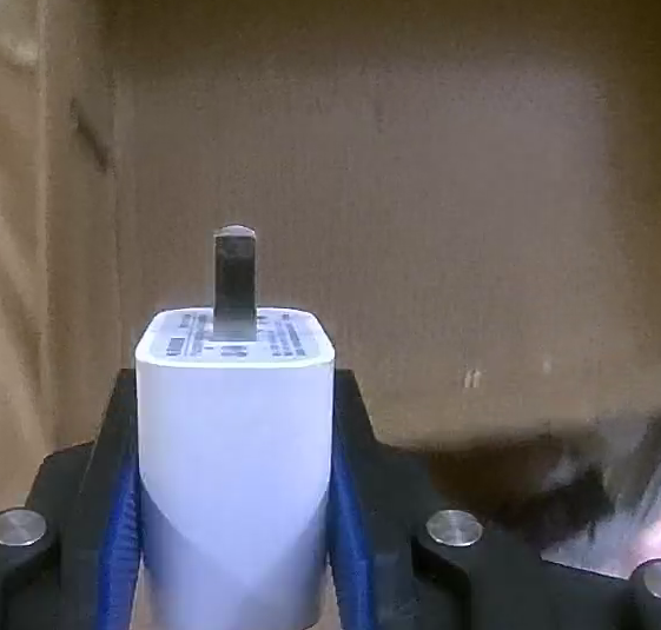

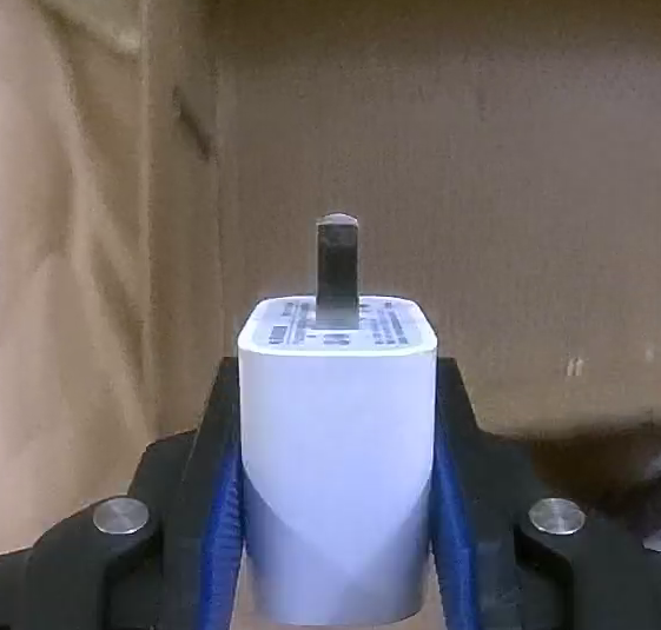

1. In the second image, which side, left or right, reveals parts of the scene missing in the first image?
left
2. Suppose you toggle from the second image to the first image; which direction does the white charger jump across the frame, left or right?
left
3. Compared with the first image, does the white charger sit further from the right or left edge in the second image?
left
